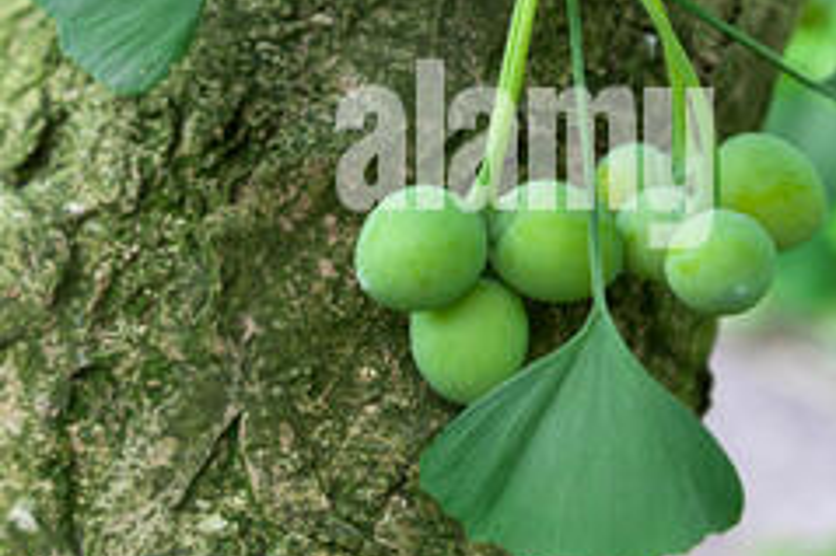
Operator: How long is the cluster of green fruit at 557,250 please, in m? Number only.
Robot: 0.080
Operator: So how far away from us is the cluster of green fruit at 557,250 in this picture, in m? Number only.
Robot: 0.447
